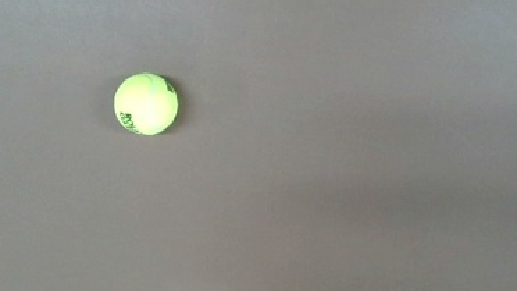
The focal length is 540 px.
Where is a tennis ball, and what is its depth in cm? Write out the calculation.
Location: (145, 98)
Endpoints: (124, 81), (168, 126)
Size in the image = sqrt((168 - 124)^2 + (126 - 81)^2) = 63 px
True size: about 6.6 cm
Distance from the camera = focal length * true size / size in the image = 540 * 6.6 / 63 = 56.6 cm
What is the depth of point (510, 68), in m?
0.625
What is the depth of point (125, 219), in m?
0.654
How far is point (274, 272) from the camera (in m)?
0.669
